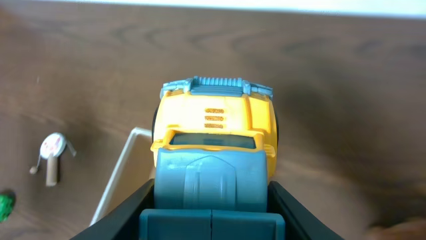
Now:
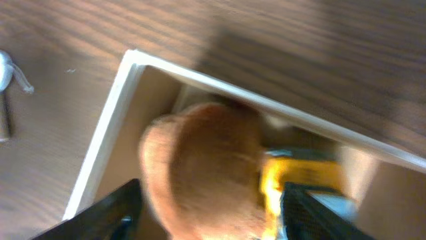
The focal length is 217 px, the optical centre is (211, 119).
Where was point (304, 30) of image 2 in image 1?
hidden
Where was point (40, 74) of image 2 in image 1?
[82, 144]
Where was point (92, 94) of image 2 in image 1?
[110, 152]
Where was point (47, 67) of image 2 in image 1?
[86, 141]
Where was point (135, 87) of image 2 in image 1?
[133, 136]
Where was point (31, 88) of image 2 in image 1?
[75, 152]
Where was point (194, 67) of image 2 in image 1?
hidden
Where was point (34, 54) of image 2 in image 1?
[80, 134]
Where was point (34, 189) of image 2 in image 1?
[67, 214]
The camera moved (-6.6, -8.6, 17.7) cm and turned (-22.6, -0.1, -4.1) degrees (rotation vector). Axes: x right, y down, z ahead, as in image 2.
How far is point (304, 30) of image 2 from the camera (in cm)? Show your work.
Match in image 1: hidden, so can't triangulate
Estimated depth ~ 19.2 cm
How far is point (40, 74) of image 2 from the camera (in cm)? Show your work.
Match in image 1: (82, 144)
Lens distortion: small
Corrected for the turn = (82, 144) rotated by (22.6, 0.1, 4.1) degrees = (79, 47)
Shift in x = 79 - 40 = 39 px
Pixels from centre = 79 - 211 = -132 px
Depth = (focal length * move right - pixels from centre * move ahead) / shift = (217 * (-6.6) - (-132) * 17.7) / 39 = (-1432.2 - (-2336.4)) / 39 = 904.2 / 39 = 23.2 cm
